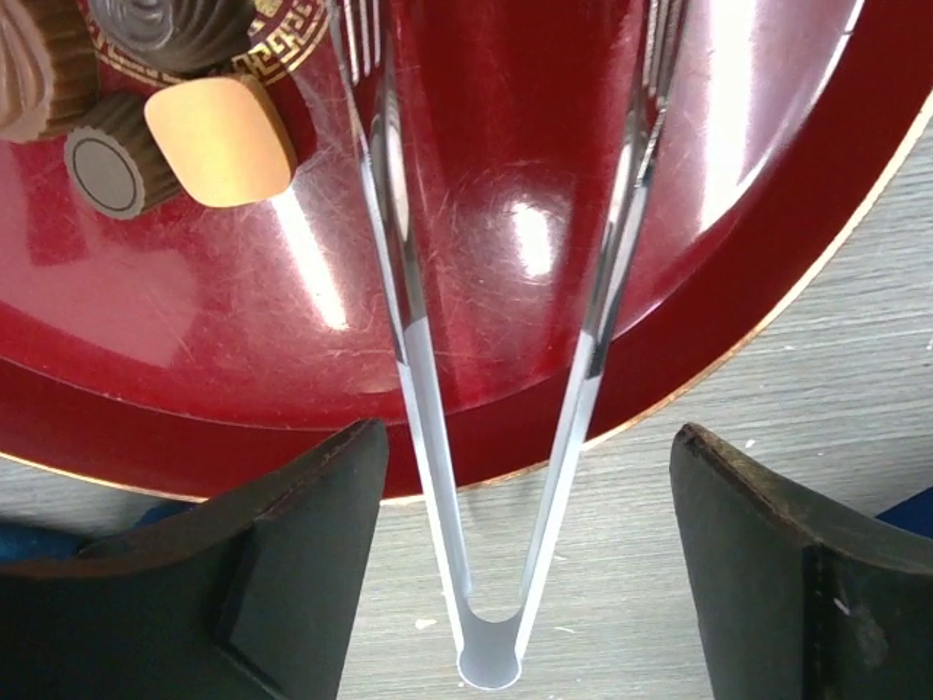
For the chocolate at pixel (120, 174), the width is 20 millimetres.
